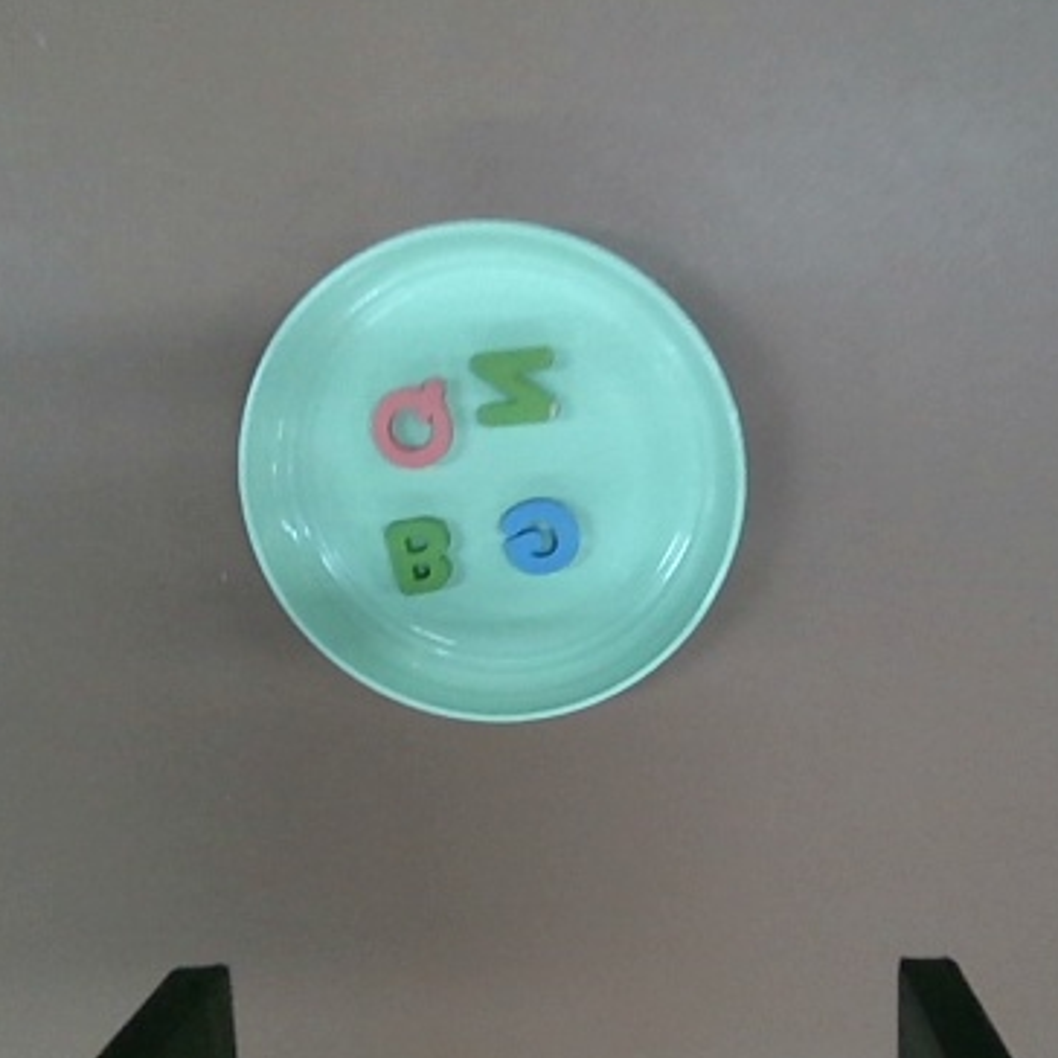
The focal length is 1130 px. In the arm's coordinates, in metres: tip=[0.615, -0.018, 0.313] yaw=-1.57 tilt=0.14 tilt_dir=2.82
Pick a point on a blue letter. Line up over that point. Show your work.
Blue letter: at (542, 536)
Where the gripper would land: (640, 530)
Gap right in the image: about -0.040 m
Gap up in the image: about -0.001 m
Image right, in the arm's axes = (cos(yaw), sin(yaw)) = (cos(-1.57), sin(-1.57)) = (0.001, -1.000)
Image up, in the arm's axes = (-sin(yaw), cos(yaw)) = (1.000, 0.001)
Move = gap right * image right + gap up * image up = -0.040 * (0.001, -1.000) + (-0.001) * (1.000, 0.001) = (-0.001, 0.040) m
Target = tip + move = (0.615, -0.018) + (-0.001, 0.040) = (0.614, 0.022) m
Distance to move = sqrt((-0.001)^2 + 0.040^2) = 0.040 m
Lined up before the move (within 0.02 m)? 0.040 >= 0.02, so no
